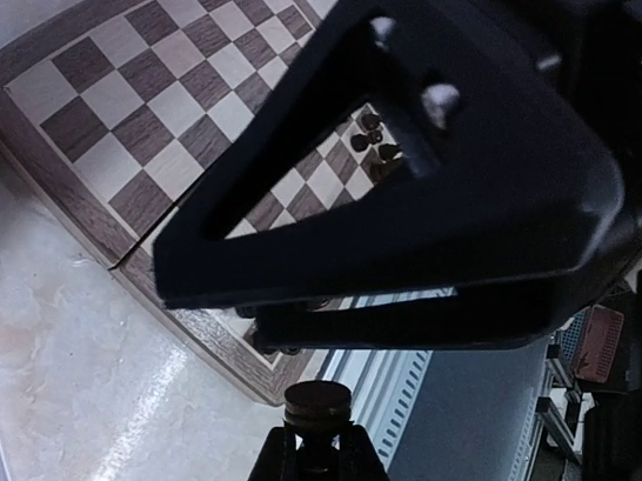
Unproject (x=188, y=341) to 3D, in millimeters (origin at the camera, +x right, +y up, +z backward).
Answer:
(-82, -63, -244)

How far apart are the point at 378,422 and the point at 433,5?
0.374 m

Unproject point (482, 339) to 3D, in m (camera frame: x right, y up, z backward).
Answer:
(0.036, -0.022, -0.086)

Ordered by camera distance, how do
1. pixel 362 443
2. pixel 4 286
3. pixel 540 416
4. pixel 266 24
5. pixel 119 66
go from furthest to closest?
pixel 540 416
pixel 266 24
pixel 119 66
pixel 4 286
pixel 362 443

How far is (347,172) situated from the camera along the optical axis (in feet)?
1.137

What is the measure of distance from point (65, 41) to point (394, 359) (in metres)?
0.378

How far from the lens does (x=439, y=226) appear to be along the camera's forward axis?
0.164 ft

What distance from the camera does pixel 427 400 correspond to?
0.417 m

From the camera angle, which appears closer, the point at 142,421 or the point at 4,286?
the point at 4,286

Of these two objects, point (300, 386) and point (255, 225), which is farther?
point (255, 225)

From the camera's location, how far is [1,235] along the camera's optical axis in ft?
0.607

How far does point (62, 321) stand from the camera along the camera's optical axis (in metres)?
0.204

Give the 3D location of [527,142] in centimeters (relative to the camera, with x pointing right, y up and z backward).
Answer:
(2.4, 1.1, -4.3)

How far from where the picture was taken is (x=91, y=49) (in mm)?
208

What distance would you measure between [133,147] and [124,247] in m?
0.060

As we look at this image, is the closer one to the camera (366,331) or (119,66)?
(366,331)

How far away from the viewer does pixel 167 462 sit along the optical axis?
0.231m

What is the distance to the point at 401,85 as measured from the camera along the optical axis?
6.4 cm

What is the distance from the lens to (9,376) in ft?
0.579

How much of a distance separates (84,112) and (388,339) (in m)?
0.210

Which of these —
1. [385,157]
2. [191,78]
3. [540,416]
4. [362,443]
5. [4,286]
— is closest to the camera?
[362,443]

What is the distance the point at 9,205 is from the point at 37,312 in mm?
63

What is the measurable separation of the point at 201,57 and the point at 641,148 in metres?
0.275
